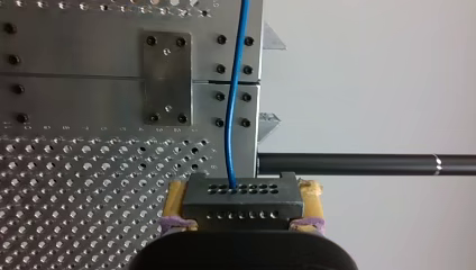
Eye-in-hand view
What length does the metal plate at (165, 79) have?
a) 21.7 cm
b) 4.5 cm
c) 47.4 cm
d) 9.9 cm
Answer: d
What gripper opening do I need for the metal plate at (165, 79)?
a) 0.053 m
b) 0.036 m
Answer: a
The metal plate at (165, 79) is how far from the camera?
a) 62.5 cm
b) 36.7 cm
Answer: b
